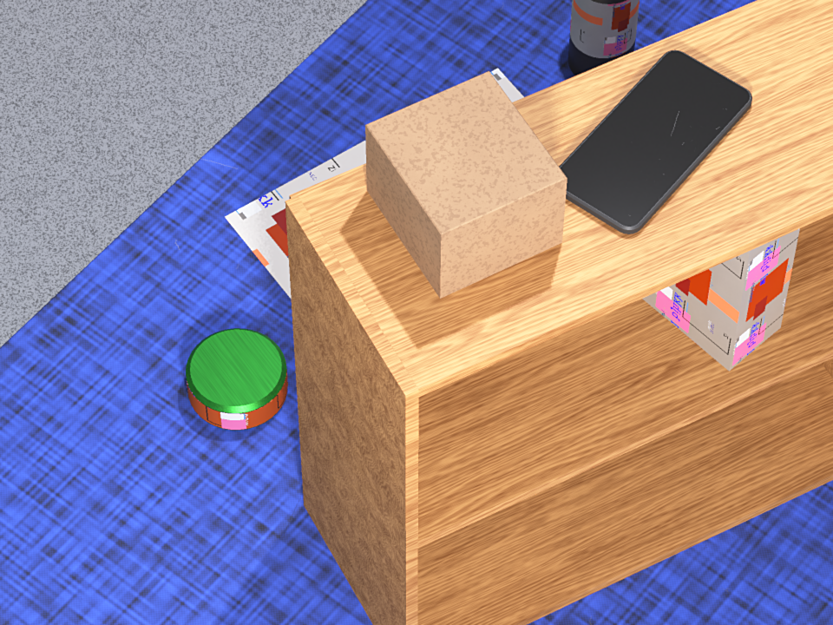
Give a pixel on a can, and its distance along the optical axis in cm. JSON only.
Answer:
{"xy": [237, 378], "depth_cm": 237.6}

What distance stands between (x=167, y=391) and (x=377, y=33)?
430 millimetres

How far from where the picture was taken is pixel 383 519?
2.108m

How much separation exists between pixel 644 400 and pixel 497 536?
0.232m

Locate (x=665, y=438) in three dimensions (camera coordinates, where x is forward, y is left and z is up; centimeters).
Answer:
(237.3, -20.8, -10.5)

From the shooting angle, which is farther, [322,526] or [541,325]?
[322,526]

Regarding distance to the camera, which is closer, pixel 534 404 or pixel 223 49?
pixel 534 404

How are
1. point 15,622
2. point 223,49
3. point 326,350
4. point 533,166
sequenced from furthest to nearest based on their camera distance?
1. point 223,49
2. point 15,622
3. point 326,350
4. point 533,166

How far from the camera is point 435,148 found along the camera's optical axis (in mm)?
1927

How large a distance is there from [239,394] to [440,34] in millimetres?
452

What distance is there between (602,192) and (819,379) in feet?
1.596

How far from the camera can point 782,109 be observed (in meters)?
2.043

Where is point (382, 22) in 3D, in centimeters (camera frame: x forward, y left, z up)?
(263.8, 3.2, 27.0)

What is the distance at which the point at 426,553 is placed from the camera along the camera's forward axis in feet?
7.583

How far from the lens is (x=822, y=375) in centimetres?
240.8

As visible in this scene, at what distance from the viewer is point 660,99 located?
2.038 meters

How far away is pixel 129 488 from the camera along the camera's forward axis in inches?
92.78

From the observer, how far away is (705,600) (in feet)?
7.542
